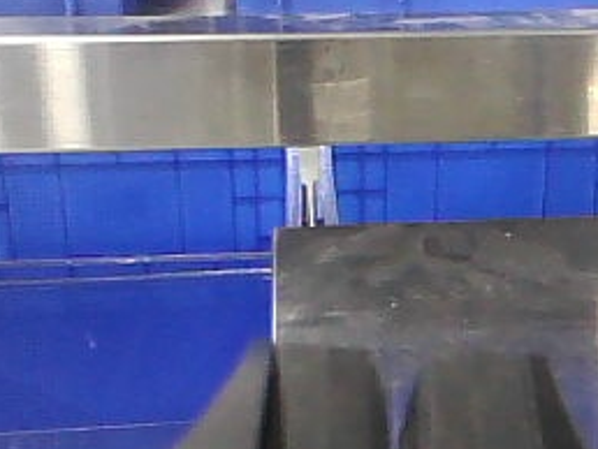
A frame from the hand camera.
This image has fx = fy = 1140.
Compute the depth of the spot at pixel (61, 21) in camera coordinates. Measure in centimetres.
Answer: about 55.4 cm
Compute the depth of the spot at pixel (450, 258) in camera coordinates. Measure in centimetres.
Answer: about 61.8 cm
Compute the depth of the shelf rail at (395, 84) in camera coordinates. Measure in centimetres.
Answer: about 59.4 cm
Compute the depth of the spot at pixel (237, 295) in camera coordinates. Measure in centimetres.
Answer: about 132.5 cm
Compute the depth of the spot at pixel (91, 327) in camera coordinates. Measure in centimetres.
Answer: about 133.1 cm
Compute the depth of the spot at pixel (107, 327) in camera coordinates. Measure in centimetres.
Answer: about 133.5 cm
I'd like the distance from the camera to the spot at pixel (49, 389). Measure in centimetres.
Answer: about 134.4 cm
